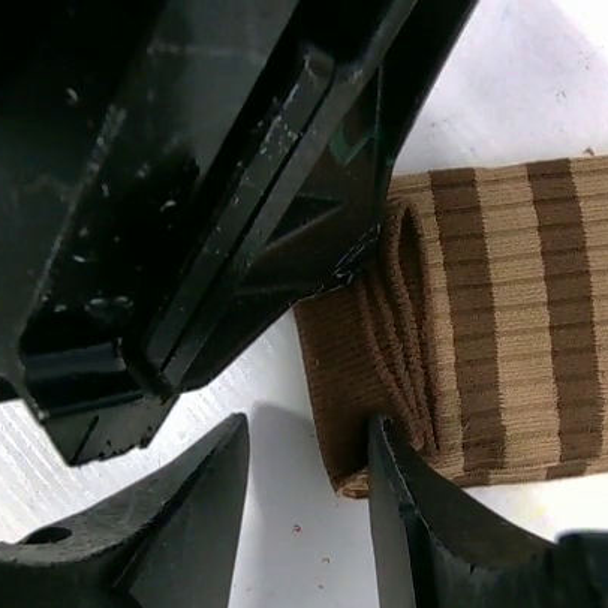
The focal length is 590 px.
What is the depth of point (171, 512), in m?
0.085
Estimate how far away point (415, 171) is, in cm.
15.3
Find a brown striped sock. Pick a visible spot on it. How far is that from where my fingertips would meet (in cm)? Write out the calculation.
Where the fingertips would meet: pixel (305, 429), depth: about 14.9 cm
Brown striped sock: pixel (562, 318), depth: about 15.0 cm
Forward = object depth - fingertip depth = 15.0 - 14.9 = 0.1 cm
Right of the fingertips: about 6.6 cm
Down from the fingertips: about -2.8 cm
Straight-line distance = sqrt(forward^2 + right^2 + down^2) = sqrt(0.1^2 + 6.6^2 + (-2.8)^2) = 7.2 cm
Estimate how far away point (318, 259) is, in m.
0.118
